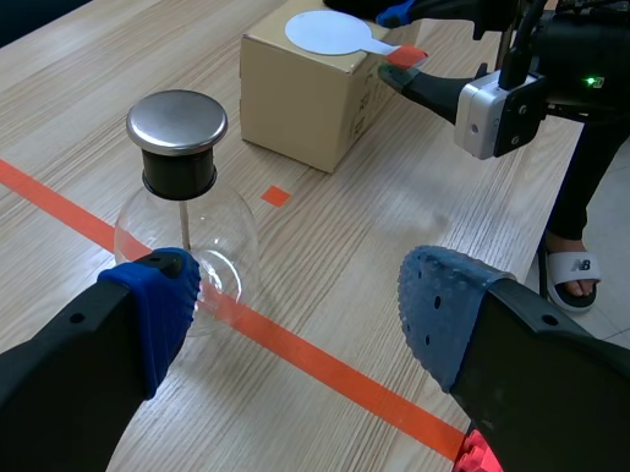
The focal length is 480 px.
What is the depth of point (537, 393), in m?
0.087
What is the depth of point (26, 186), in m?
0.412
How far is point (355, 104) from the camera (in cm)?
39.8
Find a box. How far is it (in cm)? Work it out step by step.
Location: (310, 104)
Endpoints: (241, 97), (375, 56)
Size in pixels = sqrt((375 - 241)**2 + (97 - 56)**2) = 140 px
Real size ~ 11.8 cm
Distance from the camera = focal length * real size / size in pixels = 480 * 11.8 / 140 = 40.5 cm
